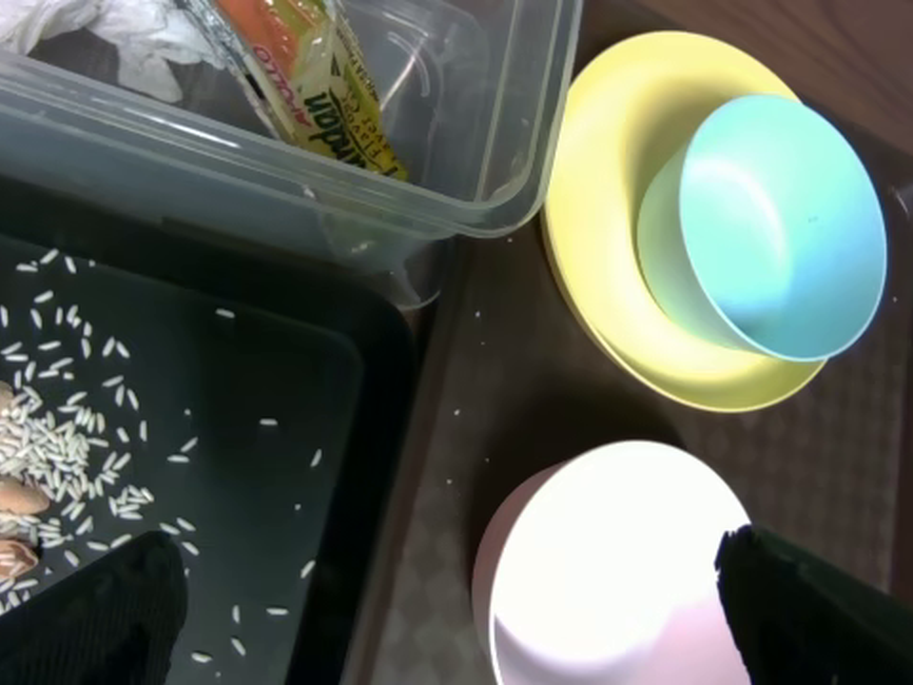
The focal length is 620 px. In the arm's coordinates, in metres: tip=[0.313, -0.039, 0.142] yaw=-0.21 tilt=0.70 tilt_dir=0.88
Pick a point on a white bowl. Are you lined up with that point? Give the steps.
White bowl: pixel (598, 609)
Going straight down, the gripper lands at: (302, 490)
Error right in the image ≈ 0.126 m
Error up in the image ≈ -0.053 m
Image right, in the arm's axes = (cos(yaw), sin(yaw)) = (cos(-0.21), sin(-0.21)) = (0.978, -0.208)
Image up, in the arm's axes = (-sin(yaw), cos(yaw)) = (0.208, 0.978)
Move = error right × image right + error up × image up = 0.126 × (0.978, -0.208) + (-0.053) × (0.208, 0.978) = (0.112, -0.078) m
New position = tip + move = (0.313, -0.039) + (0.112, -0.078) = (0.425, -0.117) m
Distance to move = √(0.112² + (-0.078)²) = 0.136 m
Lined up (within 0.02 m)? 0.136 ≥ 0.02, so no
